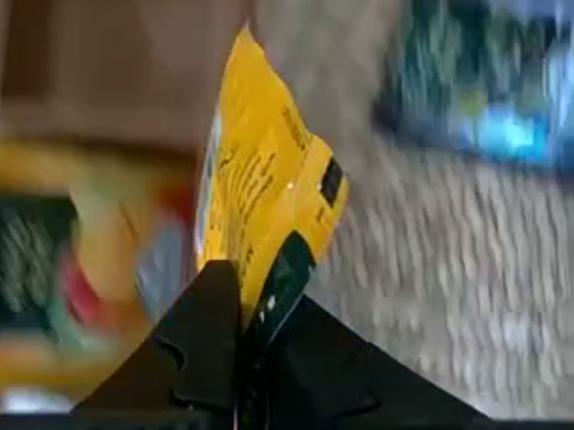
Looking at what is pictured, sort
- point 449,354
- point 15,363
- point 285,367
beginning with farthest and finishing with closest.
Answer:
1. point 449,354
2. point 15,363
3. point 285,367

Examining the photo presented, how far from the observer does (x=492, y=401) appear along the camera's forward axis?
0.208 m

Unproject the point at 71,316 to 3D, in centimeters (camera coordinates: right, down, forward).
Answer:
(-6.1, 2.9, 16.5)

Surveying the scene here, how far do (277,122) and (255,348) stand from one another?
0.123ft

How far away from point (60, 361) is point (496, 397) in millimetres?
137

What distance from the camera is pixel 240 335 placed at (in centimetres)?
8.2

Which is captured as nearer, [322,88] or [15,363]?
[15,363]

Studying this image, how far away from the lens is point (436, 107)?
209mm

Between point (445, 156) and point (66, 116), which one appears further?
point (445, 156)

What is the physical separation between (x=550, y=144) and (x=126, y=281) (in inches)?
5.53

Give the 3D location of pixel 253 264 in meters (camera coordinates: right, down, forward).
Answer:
(-0.005, 0.007, 0.090)

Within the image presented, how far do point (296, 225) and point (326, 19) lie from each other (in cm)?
14.8

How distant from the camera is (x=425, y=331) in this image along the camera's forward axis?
0.686 ft

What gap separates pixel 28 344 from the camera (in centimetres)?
15.9

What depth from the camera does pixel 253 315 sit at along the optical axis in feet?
0.287

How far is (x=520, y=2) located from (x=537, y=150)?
50 mm

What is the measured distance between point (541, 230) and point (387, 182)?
5.1 cm

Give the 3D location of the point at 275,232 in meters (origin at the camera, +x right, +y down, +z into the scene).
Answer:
(-0.002, 0.003, 0.089)

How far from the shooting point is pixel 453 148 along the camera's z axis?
210 millimetres

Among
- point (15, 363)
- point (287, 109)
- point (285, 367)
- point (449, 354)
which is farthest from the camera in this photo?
point (449, 354)

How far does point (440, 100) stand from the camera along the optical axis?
0.209 m

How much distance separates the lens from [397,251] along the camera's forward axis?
0.692ft

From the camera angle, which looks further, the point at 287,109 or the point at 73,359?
the point at 73,359
